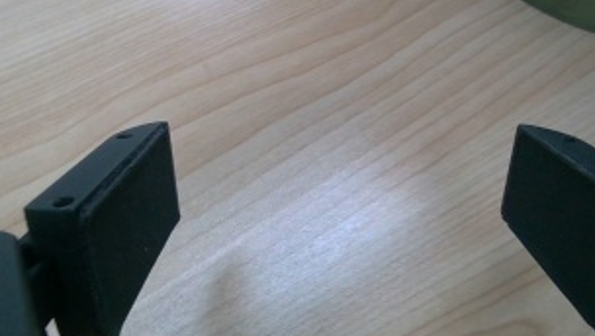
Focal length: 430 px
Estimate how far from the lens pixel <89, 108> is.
approximately 16.1 cm
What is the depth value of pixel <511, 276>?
approximately 12.4 cm
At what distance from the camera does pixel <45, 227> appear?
approximately 6.8 cm
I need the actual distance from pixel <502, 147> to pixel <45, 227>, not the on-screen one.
approximately 13.6 cm
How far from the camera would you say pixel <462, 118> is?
approximately 15.1 cm
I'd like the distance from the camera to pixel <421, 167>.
approximately 14.3 cm
